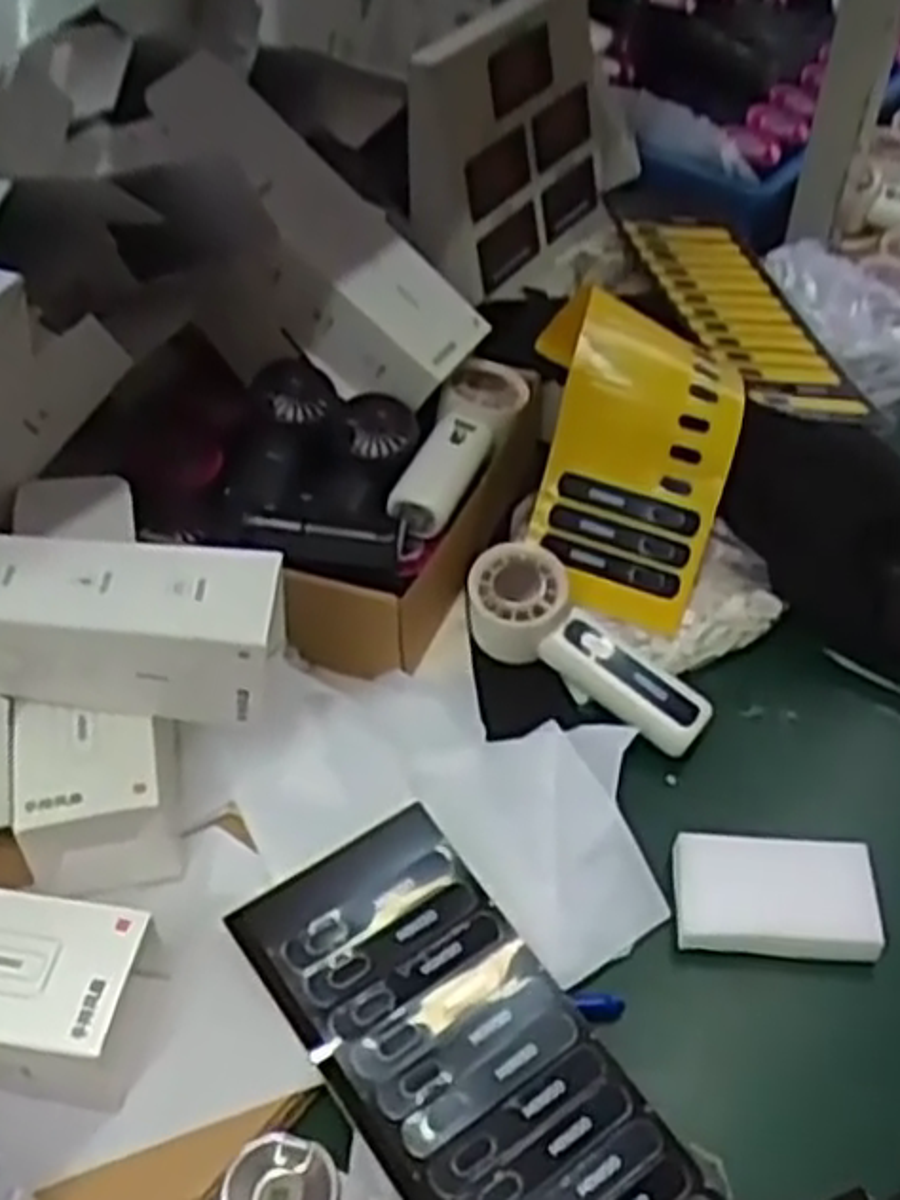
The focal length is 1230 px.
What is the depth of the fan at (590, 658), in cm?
71.5
